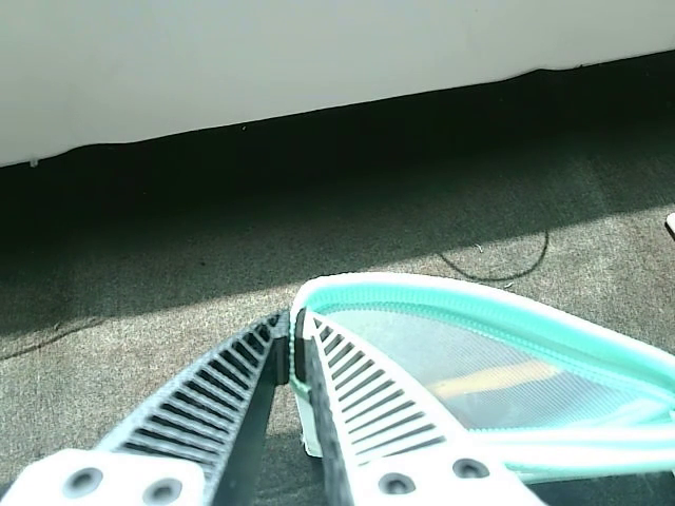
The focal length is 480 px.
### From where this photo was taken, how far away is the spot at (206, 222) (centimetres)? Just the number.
35.1

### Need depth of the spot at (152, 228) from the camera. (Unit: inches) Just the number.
13.9

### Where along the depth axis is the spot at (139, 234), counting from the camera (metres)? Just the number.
0.349

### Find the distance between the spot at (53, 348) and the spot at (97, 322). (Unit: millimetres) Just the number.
32

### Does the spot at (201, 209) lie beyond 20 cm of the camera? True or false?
True

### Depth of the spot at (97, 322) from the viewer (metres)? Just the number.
0.322

